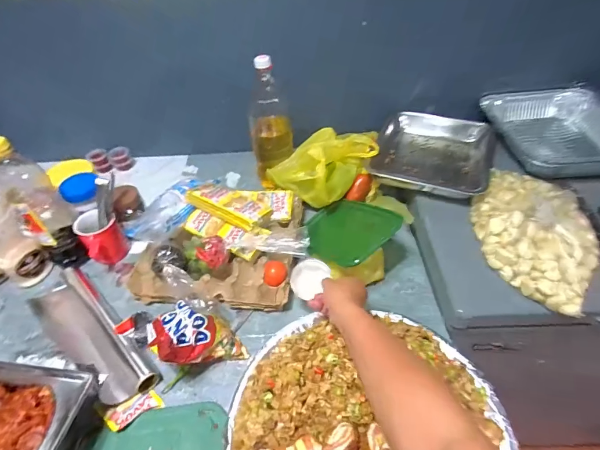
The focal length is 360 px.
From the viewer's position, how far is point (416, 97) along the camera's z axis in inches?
35.78

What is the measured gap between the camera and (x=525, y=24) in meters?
0.911

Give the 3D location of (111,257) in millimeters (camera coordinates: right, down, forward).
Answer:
(-385, 67, 725)

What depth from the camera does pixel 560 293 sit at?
52.8 centimetres

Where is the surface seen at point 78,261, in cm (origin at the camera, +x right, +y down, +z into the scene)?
(-45.5, 7.6, 73.2)

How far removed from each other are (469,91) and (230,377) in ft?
2.825

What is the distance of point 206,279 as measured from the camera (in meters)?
0.630

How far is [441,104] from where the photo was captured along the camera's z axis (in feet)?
3.008

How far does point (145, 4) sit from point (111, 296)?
3.044ft

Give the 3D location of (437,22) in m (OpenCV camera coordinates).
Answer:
(0.327, -0.481, 0.844)

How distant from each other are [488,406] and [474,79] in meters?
0.756

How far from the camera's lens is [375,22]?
88.3 centimetres

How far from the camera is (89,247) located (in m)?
0.677

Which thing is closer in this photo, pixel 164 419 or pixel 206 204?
pixel 164 419

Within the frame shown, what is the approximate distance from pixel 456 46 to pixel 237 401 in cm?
90.3

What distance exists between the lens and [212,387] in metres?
0.546

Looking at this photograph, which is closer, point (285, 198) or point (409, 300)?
point (409, 300)

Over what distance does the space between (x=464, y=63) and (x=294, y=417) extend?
87.3 cm

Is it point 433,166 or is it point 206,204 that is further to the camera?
point 433,166

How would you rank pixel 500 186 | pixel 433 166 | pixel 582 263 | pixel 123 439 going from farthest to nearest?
pixel 433 166
pixel 500 186
pixel 582 263
pixel 123 439

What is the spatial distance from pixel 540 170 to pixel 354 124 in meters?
0.451

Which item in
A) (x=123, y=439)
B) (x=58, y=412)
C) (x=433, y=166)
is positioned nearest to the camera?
(x=58, y=412)

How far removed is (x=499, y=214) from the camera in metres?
0.630
